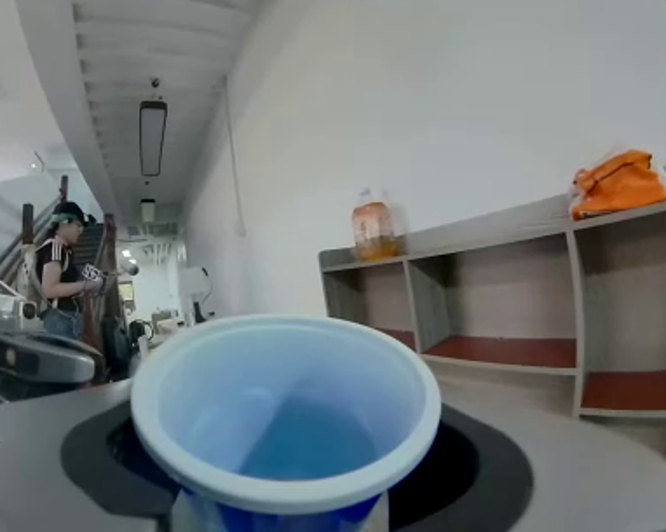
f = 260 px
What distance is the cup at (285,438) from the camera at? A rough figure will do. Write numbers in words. eleven centimetres
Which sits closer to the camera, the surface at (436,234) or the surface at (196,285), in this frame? the surface at (436,234)
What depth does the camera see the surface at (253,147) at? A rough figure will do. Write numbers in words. one hundred forty-four centimetres
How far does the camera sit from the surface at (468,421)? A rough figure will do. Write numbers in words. eight centimetres
